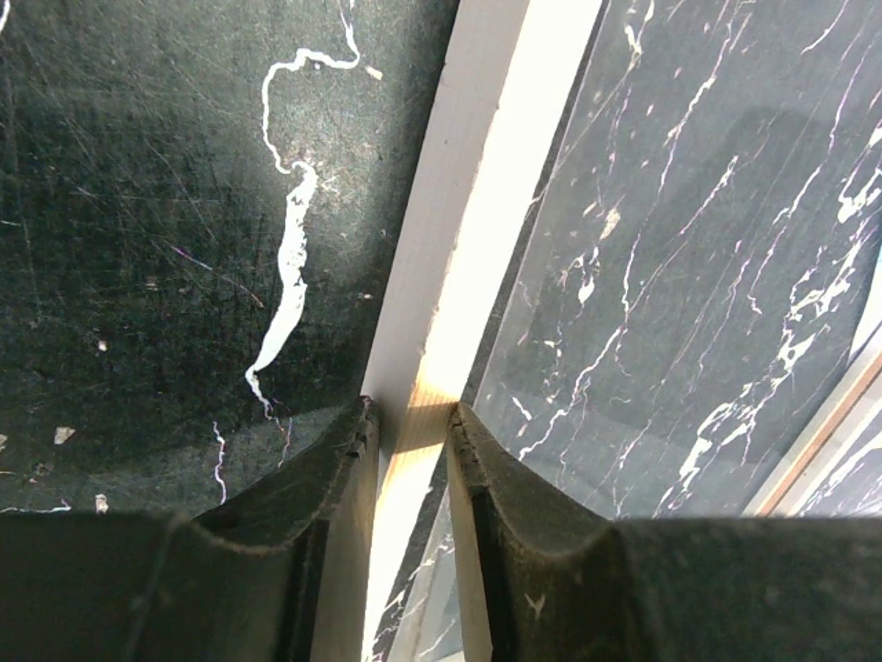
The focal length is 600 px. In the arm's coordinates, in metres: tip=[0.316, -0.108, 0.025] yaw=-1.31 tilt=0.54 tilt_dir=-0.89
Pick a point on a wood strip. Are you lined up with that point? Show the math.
Wood strip: at (518, 37)
Going straight down, the gripper lands at: (411, 407)
Error right in the image ≈ 0.022 m
Error up in the image ≈ 0.083 m
Image right, in the arm's axes = (cos(yaw), sin(yaw)) = (cos(-1.31), sin(-1.31)) = (0.258, -0.966)
Image up, in the arm's axes = (-sin(yaw), cos(yaw)) = (0.966, 0.258)
Move = error right × image right + error up × image up = 0.022 × (0.258, -0.966) + 0.083 × (0.966, 0.258) = (0.086, 0.000) m
Goal = tip + move = (0.316, -0.108) + (0.086, 0.000) = (0.402, -0.108) m
Distance to move = √(0.086² + 0.000²) = 0.086 m
Lined up (within 0.02 m)? 0.086 ≥ 0.02, so no
